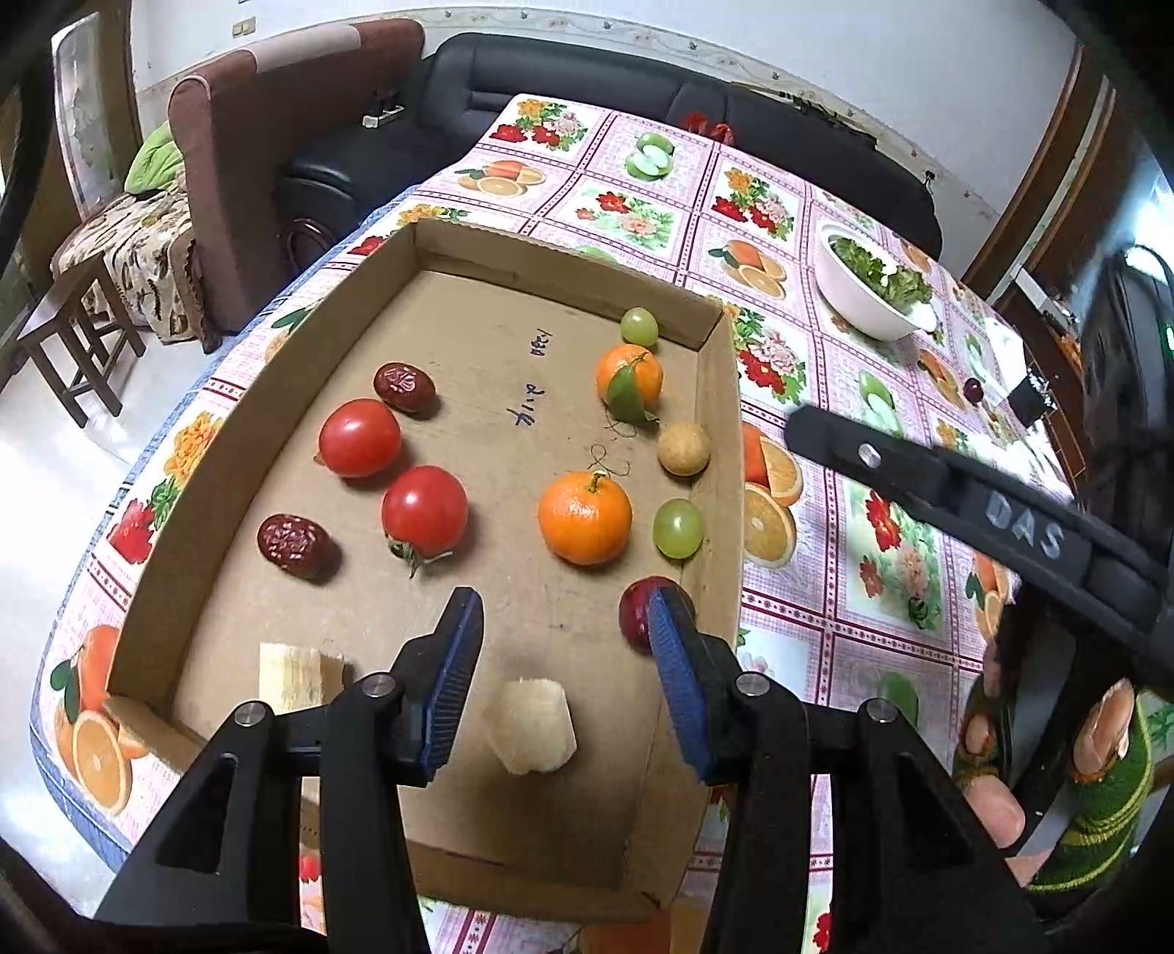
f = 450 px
Operator: Suppose you stand behind the camera facing the same way. Which shoulder, right or left, is the wrinkled red date farther from?
A. left
B. right
Robot: B
Operator: If the camera had to dodge the wrinkled red date, which way should it dodge, right or left?
A. right
B. left
Robot: A
Operator: To start with the rightmost of the two items in the image, which should the arm pick up, the tomato seen at (425, 512) or the green grape seen at (678, 527)?
A. the tomato
B. the green grape
Robot: B
Operator: To crop this photo so the green grape seen at (678, 527) stays in but the tomato seen at (425, 512) is cut off, which side should I trim from, left or right?
A. left
B. right
Robot: A
